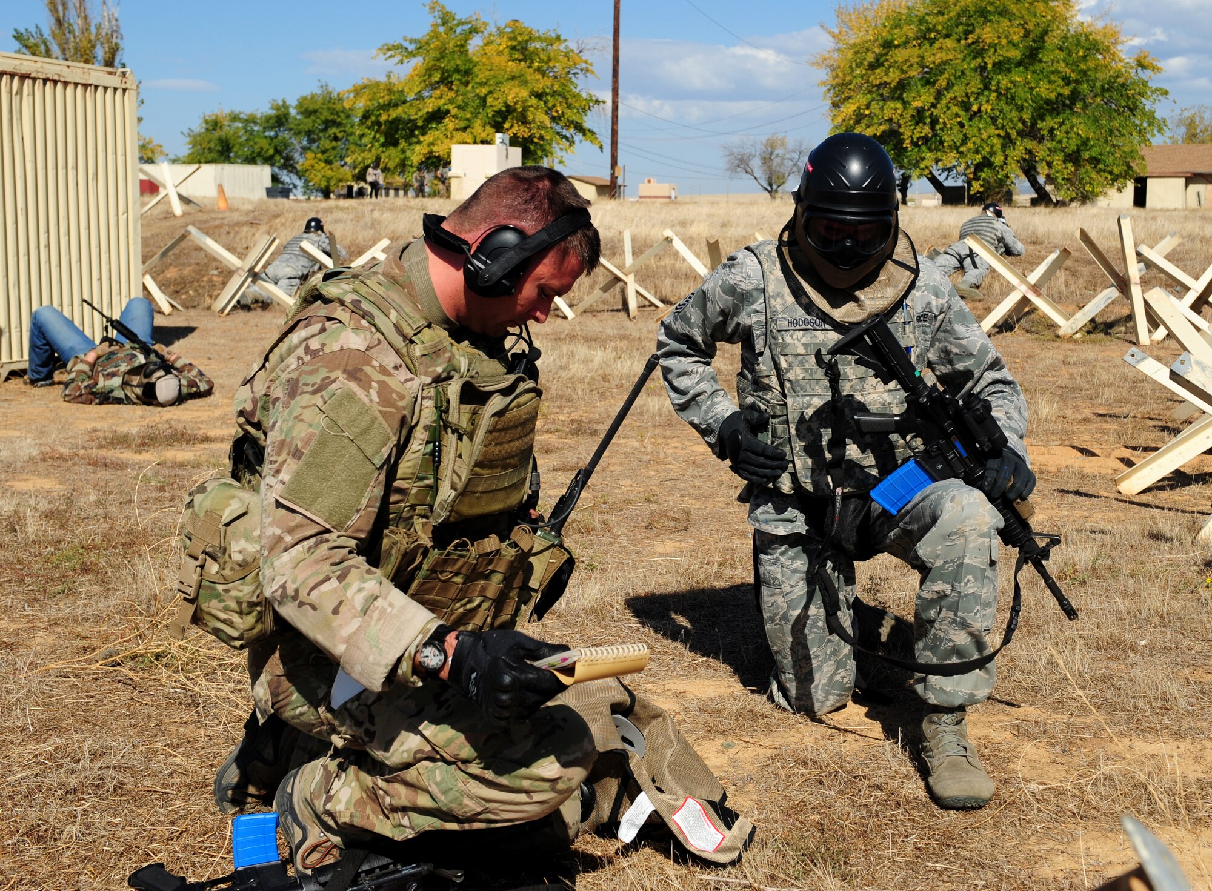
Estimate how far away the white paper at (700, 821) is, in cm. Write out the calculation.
Edge pixels: (681, 805), (715, 850)
Actual size ≈ 16.4 cm
Size in pixels = √((715 − 681)² + (850 − 805)²) = 56 px
Focal length ≈ 1120 px
Distance = focal length × actual size / size in pixels = 1120 × 16.4 / 56 = 328.0 cm
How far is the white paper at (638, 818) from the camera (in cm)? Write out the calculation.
Edge pixels: (648, 797), (619, 840)
Actual size ≈ 15.3 cm
Size in pixels = √((648 − 619)² + (840 − 797)²) = 52 px
Distance = focal length × actual size / size in pixels = 1120 × 15.3 / 52 = 329.5 cm
